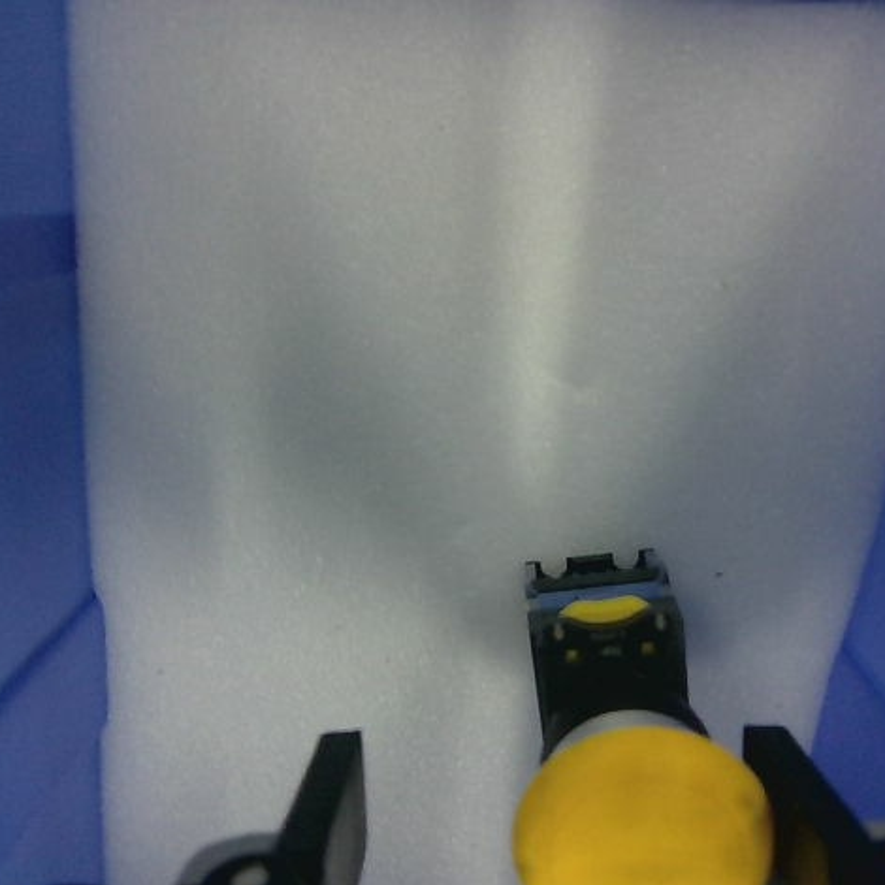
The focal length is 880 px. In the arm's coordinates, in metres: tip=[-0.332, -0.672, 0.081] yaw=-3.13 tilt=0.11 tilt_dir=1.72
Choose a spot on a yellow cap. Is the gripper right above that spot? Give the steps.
Yellow cap: pixel (639, 814)
Going straight down, the gripper lands at: (550, 767)
Offset right in the image ≈ 0.010 m
Offset up in the image ≈ 0.012 m (measured parallel to the ground, though from here the point appears below the landing spot)
Image right, in the arm's axes = (cos(yaw), sin(yaw)) = (cos(-3.13), sin(-3.13)) = (-1.000, -0.012)
Image up, in the arm's axes = (-sin(yaw), cos(yaw)) = (0.012, -1.000)
Move = offset right × image right + offset up × image up = 0.010 × (-1.000, -0.012) + 0.012 × (0.012, -1.000) = (-0.010, -0.012) m
Goal = tip + move = (-0.332, -0.672) + (-0.010, -0.012) = (-0.342, -0.684) m
Distance to move = √((-0.010)² + (-0.012)²) = 0.016 m
Lined up (within 0.02 m)? 0.016 < 0.02, so yes
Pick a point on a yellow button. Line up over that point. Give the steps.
Yellow button: pixel (618, 611)
Going straight down, the gripper lands at: (550, 767)
Offset right in the image ≈ 0.013 m
Offset up in the image ≈ 0.027 m
Image right, in the arm's axes = (cos(yaw), sin(yaw)) = (cos(-3.13), sin(-3.13)) = (-1.000, -0.012)
Image up, in the arm's axes = (-sin(yaw), cos(yaw)) = (0.012, -1.000)
Move = offset right × image right + offset up × image up = 0.013 × (-1.000, -0.012) + 0.027 × (0.012, -1.000) = (-0.013, -0.027) m
Goal = tip + move = (-0.332, -0.672) + (-0.013, -0.027) = (-0.345, -0.699) m
Distance to move = √((-0.013)² + (-0.027)²) = 0.030 m
Lined up already (within 0.02 m)? 0.030 ≥ 0.02, so no
